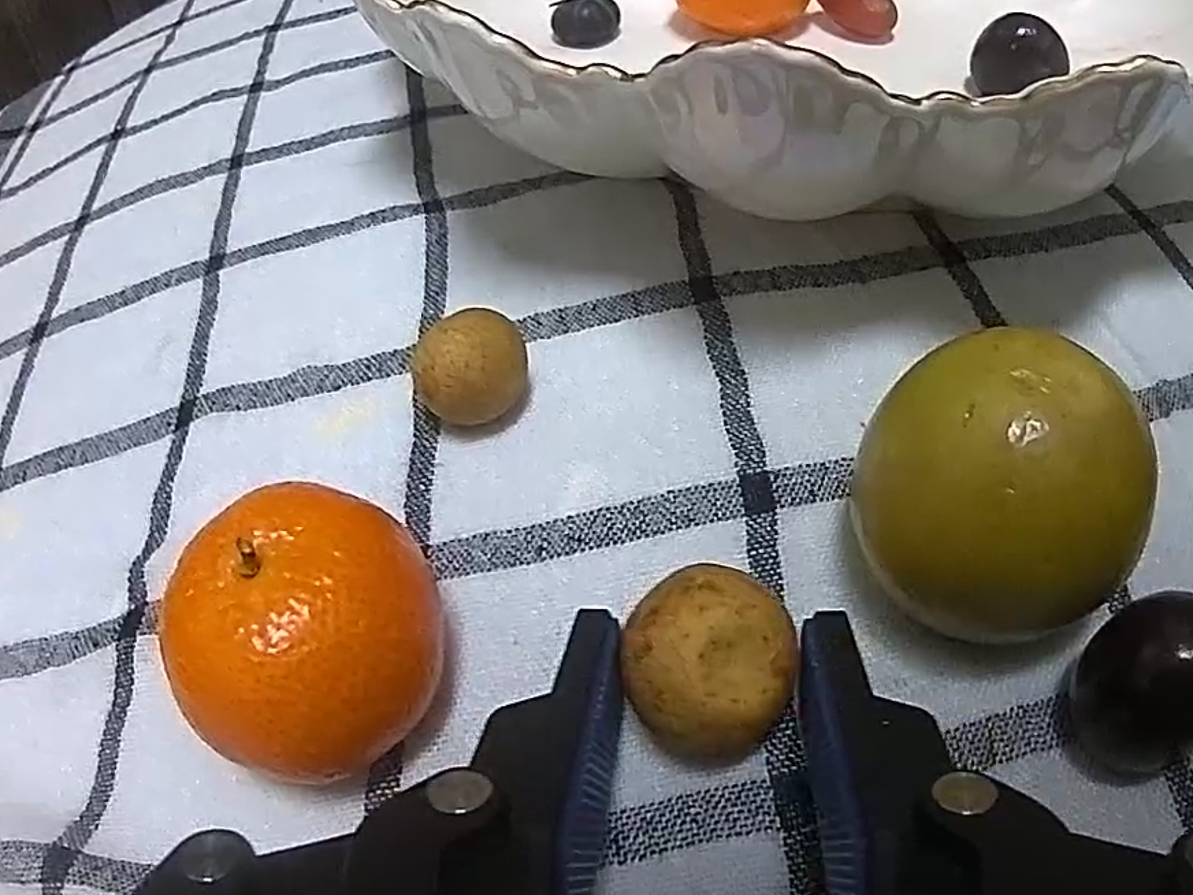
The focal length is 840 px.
(1) Suppose the brown round fruit at x=708, y=649 is rotated so it points at the green-yellow fruit at x=1004, y=487. Does it then point left or right in the camera's view?
[A] left
[B] right
Solution: B
(2) Would moving the tangerine at x=297, y=617 a bit to the left, as the camera sees it, bring it sideways closer to the brown round fruit at x=708, y=649?
[A] yes
[B] no
Solution: B
(3) If the arm must approach the tangerine at x=297, y=617 from the side without crossing over the green-yellow fruit at x=1004, y=487 in the image, should it come from the left or right?
[A] right
[B] left
Solution: B
